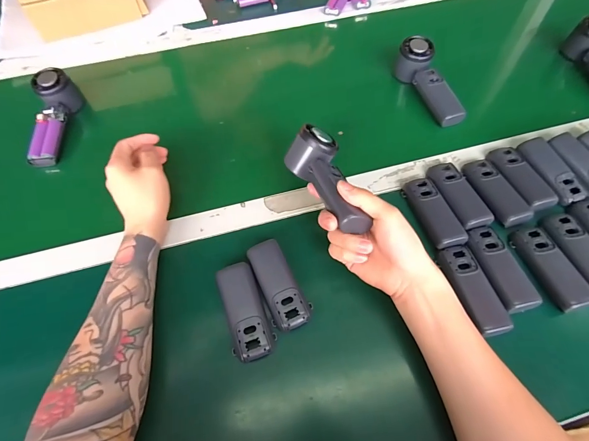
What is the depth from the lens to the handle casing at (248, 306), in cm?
37.2
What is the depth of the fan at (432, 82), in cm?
53.3
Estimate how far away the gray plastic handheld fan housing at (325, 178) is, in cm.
38.8
